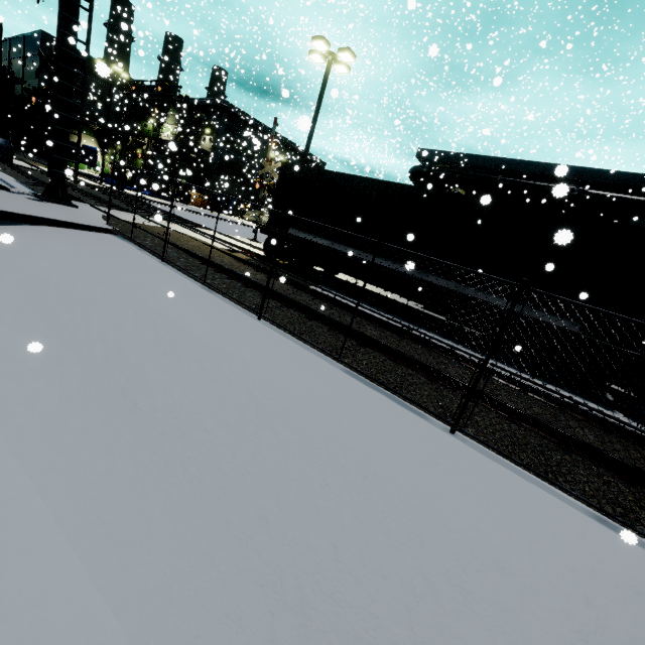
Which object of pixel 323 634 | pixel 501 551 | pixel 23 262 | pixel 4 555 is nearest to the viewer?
pixel 4 555

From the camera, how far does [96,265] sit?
6977 mm

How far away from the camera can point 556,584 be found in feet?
8.49

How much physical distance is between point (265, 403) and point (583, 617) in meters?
3.18

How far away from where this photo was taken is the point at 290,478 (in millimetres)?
2965

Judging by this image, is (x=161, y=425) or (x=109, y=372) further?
(x=109, y=372)

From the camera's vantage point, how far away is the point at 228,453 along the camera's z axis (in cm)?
316

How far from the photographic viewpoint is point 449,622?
2186 mm

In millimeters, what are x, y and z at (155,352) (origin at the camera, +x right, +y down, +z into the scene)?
(-2273, 405, 4395)

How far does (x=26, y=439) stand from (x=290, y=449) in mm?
2283

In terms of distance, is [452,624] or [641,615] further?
[641,615]

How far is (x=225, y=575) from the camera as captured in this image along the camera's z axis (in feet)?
7.34

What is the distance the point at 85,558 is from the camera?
2076 millimetres

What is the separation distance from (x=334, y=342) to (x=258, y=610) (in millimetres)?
4582

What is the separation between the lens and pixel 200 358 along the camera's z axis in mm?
4375

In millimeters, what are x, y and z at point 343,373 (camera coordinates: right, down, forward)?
(342, 843, 5344)

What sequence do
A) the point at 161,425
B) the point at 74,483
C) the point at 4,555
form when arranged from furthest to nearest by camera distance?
the point at 161,425 → the point at 74,483 → the point at 4,555

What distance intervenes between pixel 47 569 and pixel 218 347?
3352 mm

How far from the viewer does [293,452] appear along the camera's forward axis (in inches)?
126

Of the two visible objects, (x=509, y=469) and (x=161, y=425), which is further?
(x=509, y=469)

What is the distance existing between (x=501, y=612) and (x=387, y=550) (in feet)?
2.71

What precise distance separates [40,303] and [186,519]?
15.5 feet

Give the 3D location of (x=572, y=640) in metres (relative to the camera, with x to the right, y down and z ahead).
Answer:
(1.69, 2.15, 2.18)
